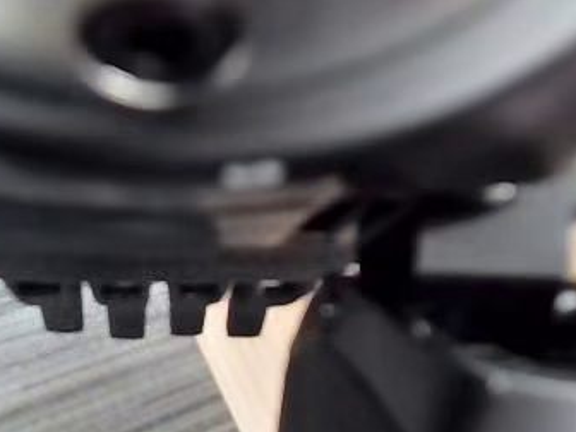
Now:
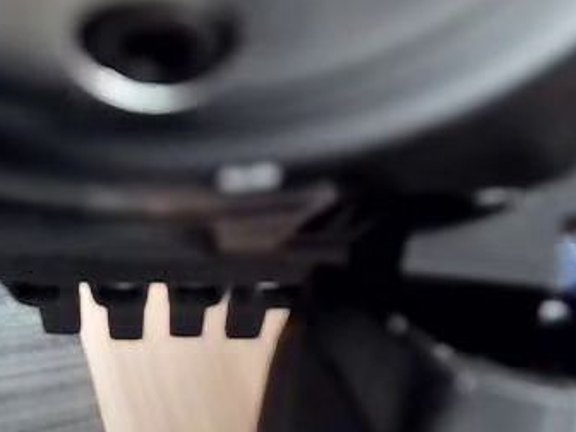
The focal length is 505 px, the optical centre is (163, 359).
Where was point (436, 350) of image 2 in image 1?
on the gripper
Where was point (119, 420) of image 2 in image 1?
[236, 379]
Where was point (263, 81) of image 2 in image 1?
moved
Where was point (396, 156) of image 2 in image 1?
on the gripper
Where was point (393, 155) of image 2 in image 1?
on the gripper
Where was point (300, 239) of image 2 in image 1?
on the gripper
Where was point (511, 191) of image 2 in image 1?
on the gripper
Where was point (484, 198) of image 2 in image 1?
on the gripper
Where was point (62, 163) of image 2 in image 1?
on the gripper
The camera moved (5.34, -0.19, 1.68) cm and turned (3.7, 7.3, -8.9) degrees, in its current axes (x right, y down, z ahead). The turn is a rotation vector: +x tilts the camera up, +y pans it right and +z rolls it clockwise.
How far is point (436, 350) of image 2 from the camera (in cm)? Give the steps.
Match in image 1: it moves with the camera, so can't triangulate
Depth ≈ 4.7 cm
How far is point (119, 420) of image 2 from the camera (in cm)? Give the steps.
Match in image 1: (236, 379)
Lens distortion: small
With the camera's turn undone = (236, 379) rotated by (-3.7, -7.3, 8.9) degrees = (165, 417)
Parallax in x = 165 - 119 = 46 px
Pixels from centre = 165 - 163 = 2 px
Depth = (focal length * move right - pixels from centre * move ahead) / parallax = (505 * 5.34 - 2 * 1.68) / 46 = (2696.7 - 3.36) / 46 = 2693.34 / 46 = 58.6 cm
